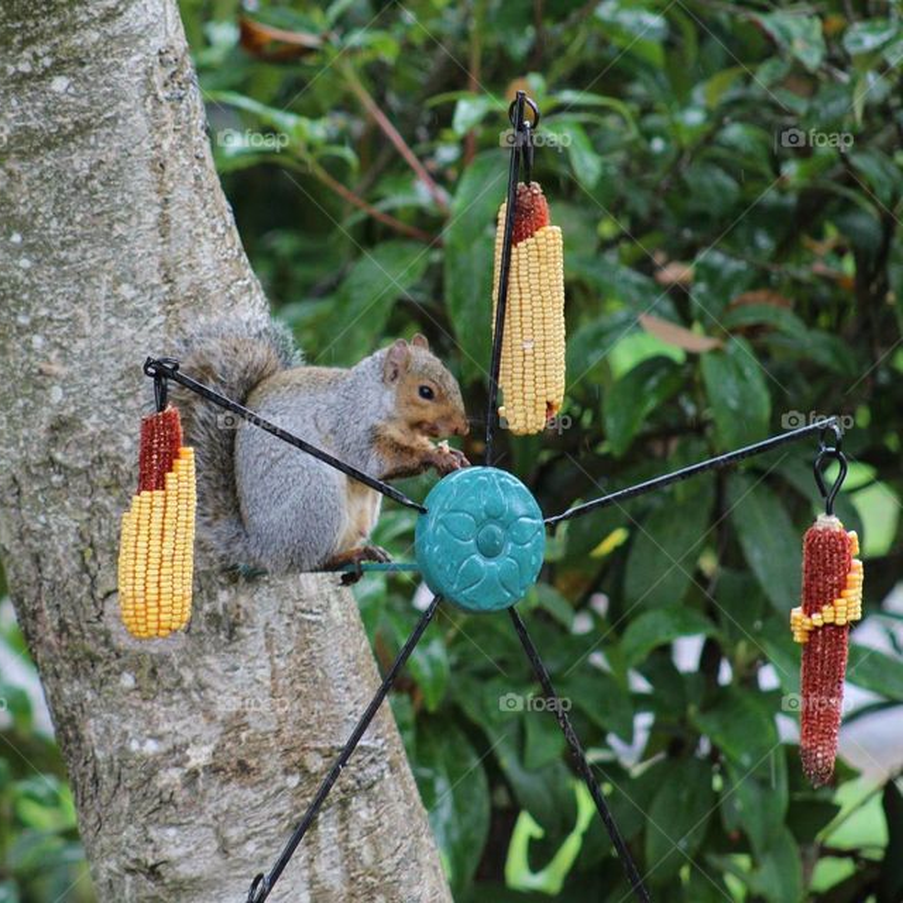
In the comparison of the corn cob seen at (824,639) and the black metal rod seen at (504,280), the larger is the black metal rod.
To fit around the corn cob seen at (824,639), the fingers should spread four centimetres.
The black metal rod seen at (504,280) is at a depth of one hundred fifty-one centimetres.
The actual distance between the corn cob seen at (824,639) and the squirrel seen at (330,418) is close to thirty-nine centimetres.
